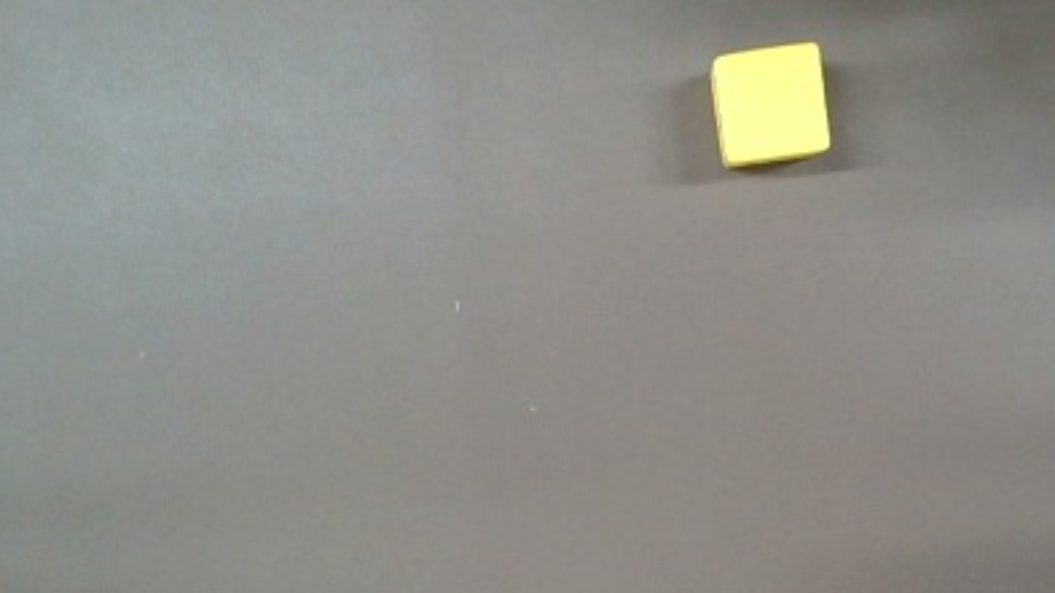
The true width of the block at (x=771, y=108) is 50 millimetres.
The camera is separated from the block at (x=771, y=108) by 483 millimetres.
